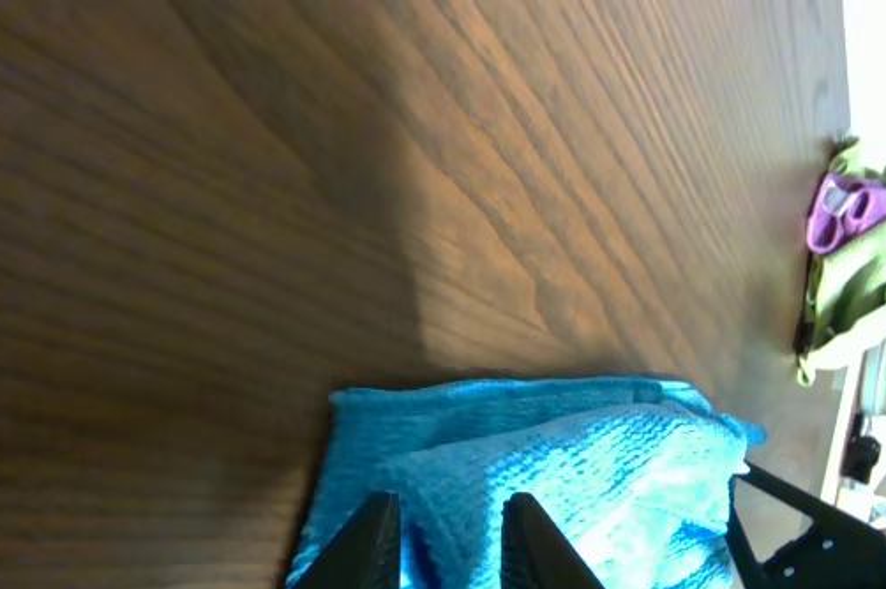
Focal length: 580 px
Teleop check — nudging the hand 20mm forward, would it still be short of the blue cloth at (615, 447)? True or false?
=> True
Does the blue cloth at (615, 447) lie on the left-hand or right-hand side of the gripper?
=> Right
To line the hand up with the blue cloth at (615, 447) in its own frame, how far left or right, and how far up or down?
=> Right 43mm, then down 21mm
